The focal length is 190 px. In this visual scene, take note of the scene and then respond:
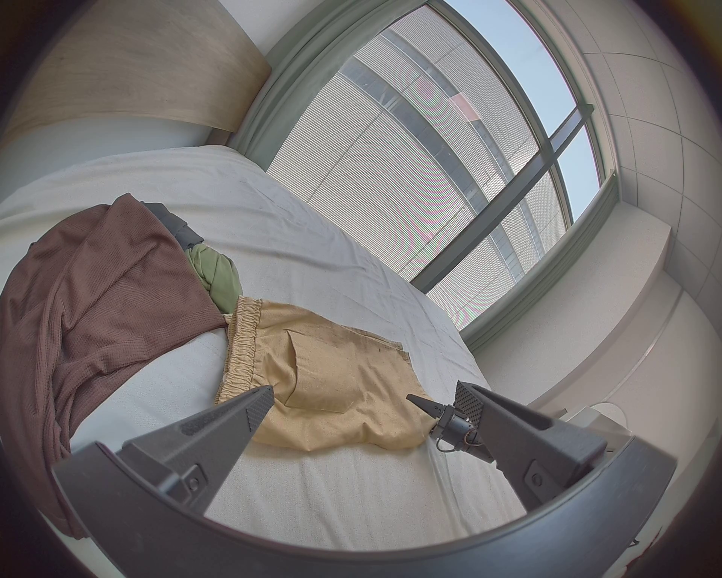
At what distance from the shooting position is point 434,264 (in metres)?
1.470

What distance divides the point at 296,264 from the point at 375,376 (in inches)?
13.10

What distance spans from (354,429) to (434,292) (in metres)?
1.428

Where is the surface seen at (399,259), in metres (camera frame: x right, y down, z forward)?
(0.283, -0.225, 1.427)

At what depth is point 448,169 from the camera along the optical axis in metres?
1.104

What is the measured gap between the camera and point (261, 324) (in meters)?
0.237

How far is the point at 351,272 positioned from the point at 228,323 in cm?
52.7

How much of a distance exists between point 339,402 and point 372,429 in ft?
0.233

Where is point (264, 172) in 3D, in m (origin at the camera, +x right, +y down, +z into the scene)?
(-0.513, -0.623, 0.879)

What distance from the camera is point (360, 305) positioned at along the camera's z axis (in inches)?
23.09

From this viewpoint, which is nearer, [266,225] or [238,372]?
[238,372]

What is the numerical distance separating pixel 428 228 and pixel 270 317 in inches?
52.10

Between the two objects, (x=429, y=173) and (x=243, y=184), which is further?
(x=429, y=173)

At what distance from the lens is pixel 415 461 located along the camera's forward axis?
0.291 m

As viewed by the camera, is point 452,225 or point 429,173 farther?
point 452,225

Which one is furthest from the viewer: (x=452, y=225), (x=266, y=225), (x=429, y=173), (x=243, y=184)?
(x=452, y=225)

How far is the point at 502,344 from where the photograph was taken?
5.427ft

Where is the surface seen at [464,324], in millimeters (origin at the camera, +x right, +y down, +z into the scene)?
(1014, 341, 1761)

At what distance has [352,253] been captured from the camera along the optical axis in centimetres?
93.0

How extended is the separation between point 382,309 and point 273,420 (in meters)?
0.538

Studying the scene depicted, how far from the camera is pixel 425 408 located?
32.0 cm

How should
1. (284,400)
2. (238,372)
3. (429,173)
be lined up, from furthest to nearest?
(429,173) > (284,400) > (238,372)

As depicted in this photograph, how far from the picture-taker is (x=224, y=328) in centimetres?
22.3
